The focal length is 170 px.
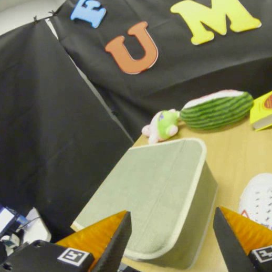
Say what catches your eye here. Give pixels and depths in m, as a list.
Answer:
- storage box [157, 197]: 0.257 m
- small plush toy [161, 125]: 0.745 m
- watermelon cushion [217, 108]: 0.555 m

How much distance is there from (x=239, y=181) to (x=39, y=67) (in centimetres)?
134.0

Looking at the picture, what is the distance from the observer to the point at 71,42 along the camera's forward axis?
111.5 centimetres

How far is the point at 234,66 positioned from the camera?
65.6 centimetres

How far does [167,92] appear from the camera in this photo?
0.960 metres

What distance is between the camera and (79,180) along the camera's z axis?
1.133m

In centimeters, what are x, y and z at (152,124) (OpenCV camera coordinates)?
(7.5, -6.3, 79.3)

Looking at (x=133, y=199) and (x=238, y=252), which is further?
(x=133, y=199)

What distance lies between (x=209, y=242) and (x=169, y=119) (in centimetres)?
59.1

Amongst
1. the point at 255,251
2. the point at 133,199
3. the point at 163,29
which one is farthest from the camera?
the point at 163,29

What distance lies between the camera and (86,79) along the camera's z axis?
4.038ft

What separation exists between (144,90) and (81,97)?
18.35 inches

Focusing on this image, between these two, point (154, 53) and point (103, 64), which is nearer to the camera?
point (154, 53)

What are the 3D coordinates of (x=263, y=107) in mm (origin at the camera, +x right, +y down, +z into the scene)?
(441, -132, 482)

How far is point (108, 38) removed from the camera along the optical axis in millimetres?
961

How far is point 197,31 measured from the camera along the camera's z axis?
659mm

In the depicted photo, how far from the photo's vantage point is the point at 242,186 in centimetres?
34.3

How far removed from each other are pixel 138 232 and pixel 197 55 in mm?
866
